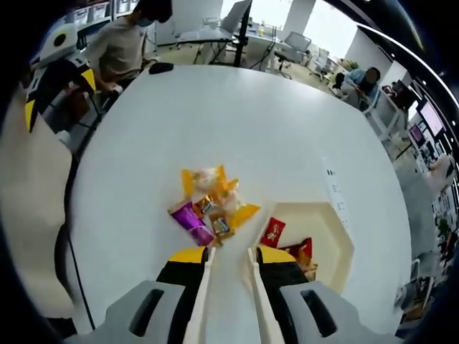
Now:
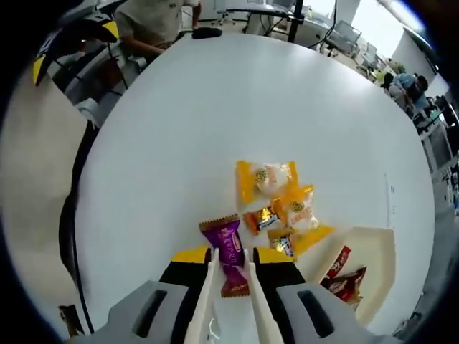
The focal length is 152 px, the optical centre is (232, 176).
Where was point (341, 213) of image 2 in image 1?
[270, 197]
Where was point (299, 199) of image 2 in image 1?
[227, 189]
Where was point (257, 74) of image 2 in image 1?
[198, 104]
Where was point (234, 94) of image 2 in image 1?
[180, 123]
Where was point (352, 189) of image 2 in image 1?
[279, 178]
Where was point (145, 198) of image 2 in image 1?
[123, 204]
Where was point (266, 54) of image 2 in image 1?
[208, 82]
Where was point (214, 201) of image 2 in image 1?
[170, 199]
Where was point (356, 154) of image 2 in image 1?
[283, 151]
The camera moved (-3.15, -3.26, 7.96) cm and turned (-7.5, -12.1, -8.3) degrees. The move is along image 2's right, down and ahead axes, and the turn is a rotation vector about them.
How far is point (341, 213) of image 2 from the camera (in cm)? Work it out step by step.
Same point in image 1: (270, 197)
Lens distortion: too large to triangulate
Estimated depth ~ 16.2 cm
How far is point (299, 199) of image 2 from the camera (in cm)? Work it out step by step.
Same point in image 1: (227, 189)
Lens distortion: too large to triangulate
Estimated depth ~ 15.0 cm
